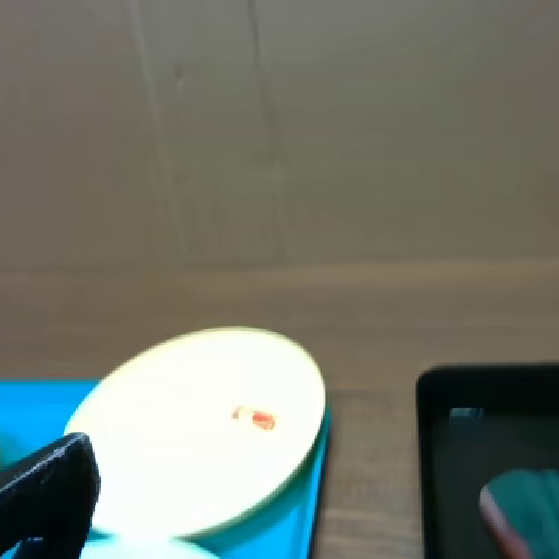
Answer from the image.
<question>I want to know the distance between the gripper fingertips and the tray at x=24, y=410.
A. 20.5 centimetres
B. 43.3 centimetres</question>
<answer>B. 43.3 centimetres</answer>
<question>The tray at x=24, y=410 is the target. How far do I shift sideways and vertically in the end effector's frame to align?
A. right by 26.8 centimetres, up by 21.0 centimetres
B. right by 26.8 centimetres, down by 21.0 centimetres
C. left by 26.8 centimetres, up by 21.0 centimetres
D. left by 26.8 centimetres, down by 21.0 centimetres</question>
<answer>D. left by 26.8 centimetres, down by 21.0 centimetres</answer>
